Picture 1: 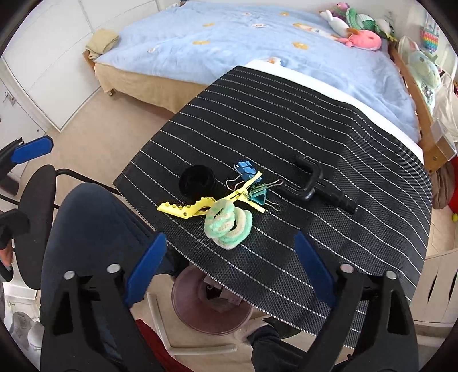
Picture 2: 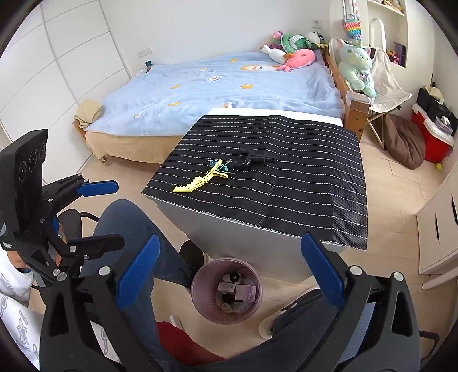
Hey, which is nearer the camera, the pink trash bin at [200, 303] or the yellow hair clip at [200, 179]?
the yellow hair clip

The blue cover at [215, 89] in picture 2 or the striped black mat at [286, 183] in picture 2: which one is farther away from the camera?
the blue cover

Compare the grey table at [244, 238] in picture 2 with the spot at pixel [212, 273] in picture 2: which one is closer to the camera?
the grey table at [244, 238] in picture 2

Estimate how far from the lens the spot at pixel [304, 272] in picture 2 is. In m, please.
0.387 m

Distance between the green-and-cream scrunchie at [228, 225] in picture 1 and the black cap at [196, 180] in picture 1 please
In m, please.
0.059 m

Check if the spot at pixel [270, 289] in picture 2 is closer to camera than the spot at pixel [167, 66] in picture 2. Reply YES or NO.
YES

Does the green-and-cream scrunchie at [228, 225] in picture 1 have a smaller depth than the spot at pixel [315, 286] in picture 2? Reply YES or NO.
YES

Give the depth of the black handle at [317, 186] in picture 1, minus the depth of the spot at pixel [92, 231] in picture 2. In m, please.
-0.792 m

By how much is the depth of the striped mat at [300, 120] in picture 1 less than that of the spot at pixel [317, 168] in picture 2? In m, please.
0.086 m

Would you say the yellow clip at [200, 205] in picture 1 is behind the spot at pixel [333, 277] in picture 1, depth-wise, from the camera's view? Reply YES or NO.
YES

